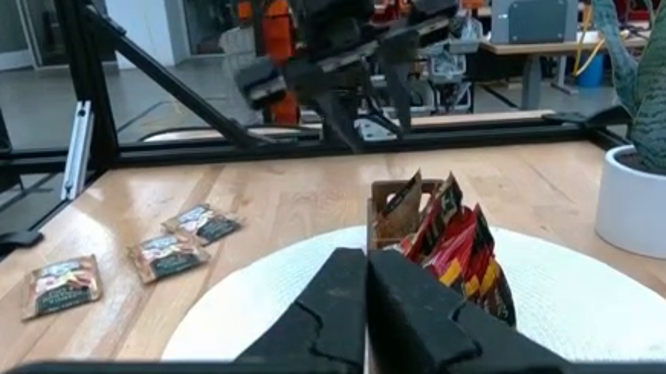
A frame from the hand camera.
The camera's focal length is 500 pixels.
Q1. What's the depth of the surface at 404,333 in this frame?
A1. 7.5 centimetres.

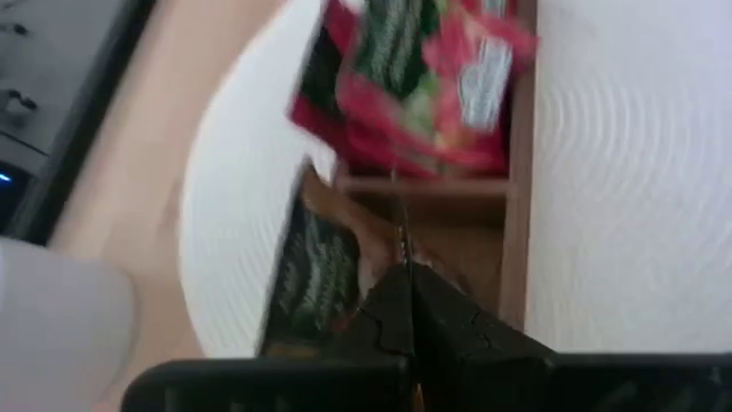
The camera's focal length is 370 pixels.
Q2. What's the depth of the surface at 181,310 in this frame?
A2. 22.4 centimetres.

